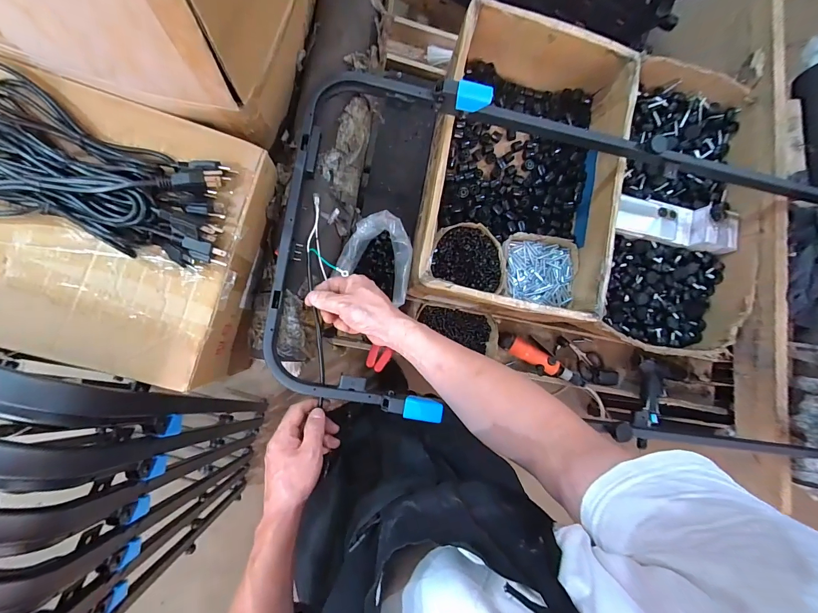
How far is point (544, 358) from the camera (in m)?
0.795
